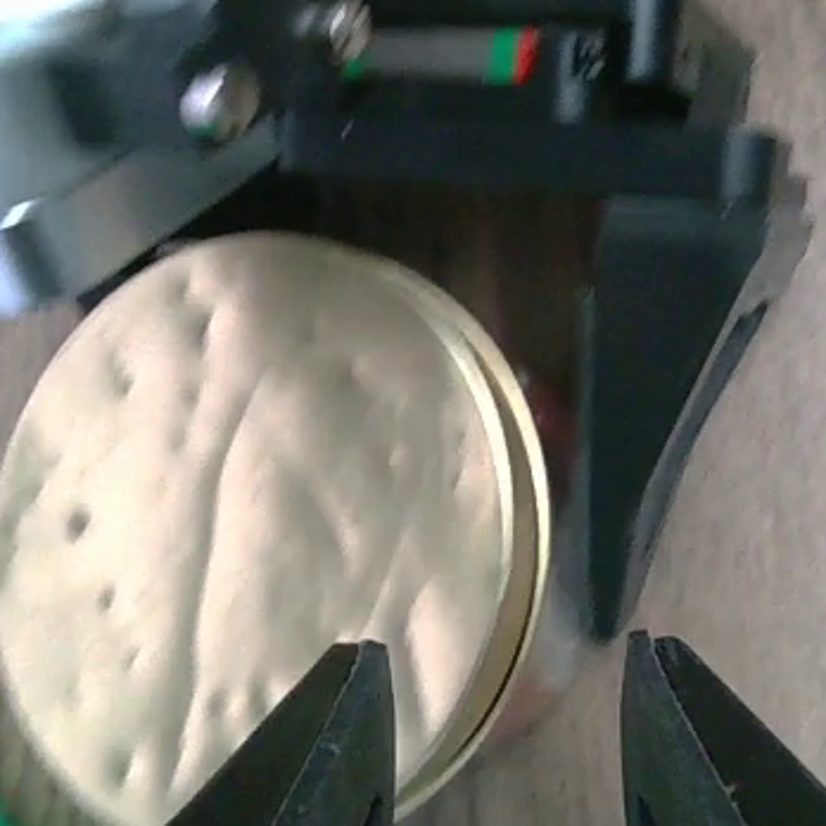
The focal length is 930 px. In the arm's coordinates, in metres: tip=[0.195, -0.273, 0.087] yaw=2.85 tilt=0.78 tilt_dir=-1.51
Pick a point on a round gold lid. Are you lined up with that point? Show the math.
Round gold lid: pixel (252, 475)
Spot straight below the gripper: (653, 669)
Gap right in the image ≈ -0.041 m
Gap up in the image ≈ 0.027 m
Image right, in the arm's axes = (cos(yaw), sin(yaw)) = (cos(2.85), sin(2.85)) = (-0.958, 0.287)
Image up, in the arm's axes = (-sin(yaw), cos(yaw)) = (-0.287, -0.958)
Move = gap right * image right + gap up * image up = -0.041 * (-0.958, 0.287) + 0.027 * (-0.287, -0.958) = (0.032, -0.038) m
Goal = tip + move = (0.195, -0.273) + (0.032, -0.038) = (0.227, -0.311) m
Distance to move = sqrt(0.032^2 + (-0.038)^2) = 0.050 m
Lined up (within 0.02 m)? 0.050 >= 0.02, so no
